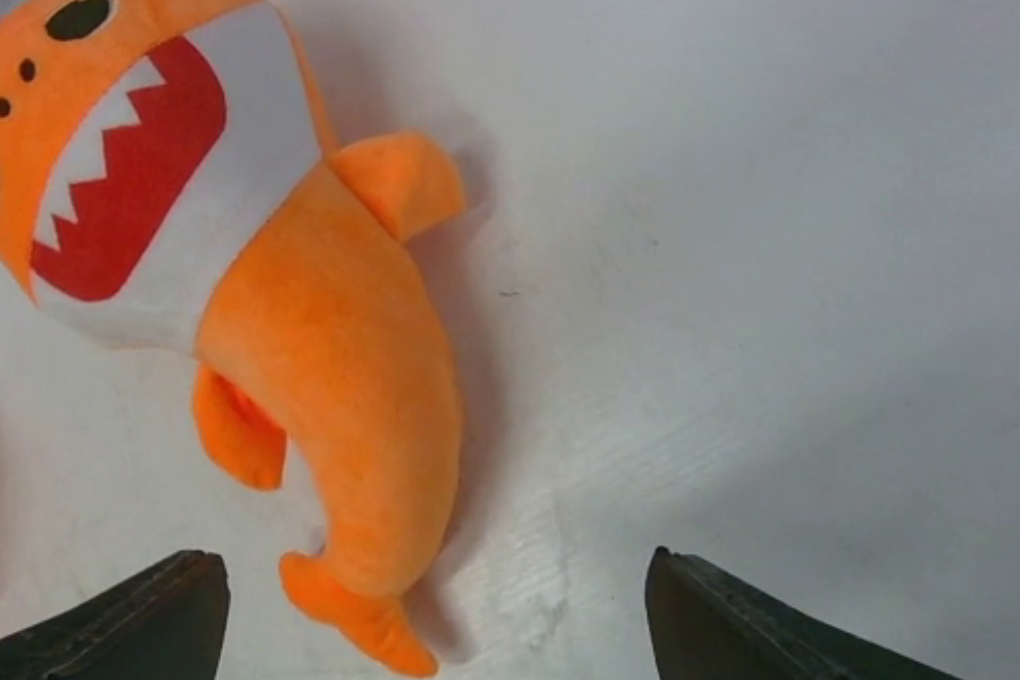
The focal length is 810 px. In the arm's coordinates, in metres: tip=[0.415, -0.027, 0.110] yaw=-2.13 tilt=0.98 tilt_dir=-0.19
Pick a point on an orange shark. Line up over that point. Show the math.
Orange shark: pixel (174, 200)
Spot straight below the gripper: (595, 524)
Offset right in the image ≈ -0.088 m
Offset up in the image ≈ 0.088 m
Image right, in the arm's axes = (cos(yaw), sin(yaw)) = (cos(-2.13), sin(-2.13)) = (-0.531, -0.848)
Image up, in the arm's axes = (-sin(yaw), cos(yaw)) = (0.848, -0.531)
Move = offset right × image right + offset up × image up = -0.088 × (-0.531, -0.848) + 0.088 × (0.848, -0.531) = (0.121, 0.028) m
Goal = tip + move = (0.415, -0.027) + (0.121, 0.028) = (0.536, 0.001) m
Distance to move = √(0.121² + 0.028²) = 0.124 m
Lined up to begin with (within 0.02 m)? 0.124 ≥ 0.02, so no
